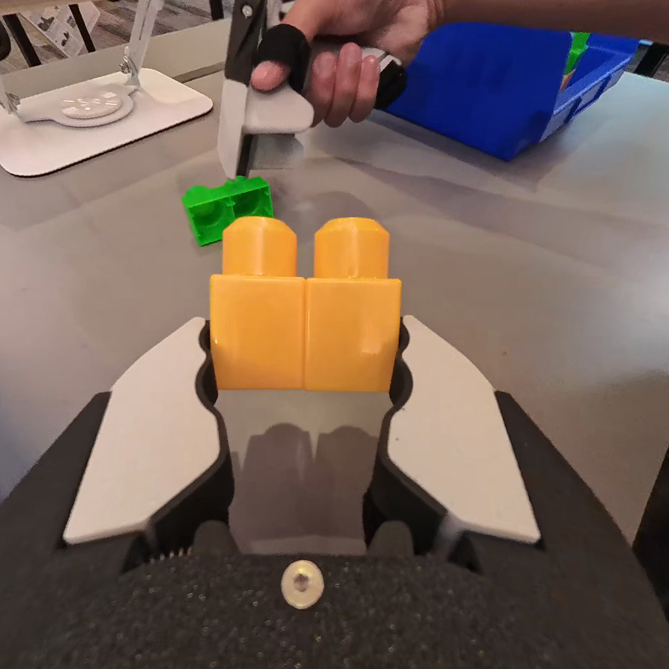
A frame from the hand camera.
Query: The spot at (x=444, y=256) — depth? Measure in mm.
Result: 277 mm
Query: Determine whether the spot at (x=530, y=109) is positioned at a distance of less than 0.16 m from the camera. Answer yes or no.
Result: no
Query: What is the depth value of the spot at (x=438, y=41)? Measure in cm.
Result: 33 cm
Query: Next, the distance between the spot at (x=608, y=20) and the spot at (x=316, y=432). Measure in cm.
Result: 31 cm
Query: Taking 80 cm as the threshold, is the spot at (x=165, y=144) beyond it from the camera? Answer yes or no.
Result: no
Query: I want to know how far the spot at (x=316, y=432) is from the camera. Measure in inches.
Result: 7 in
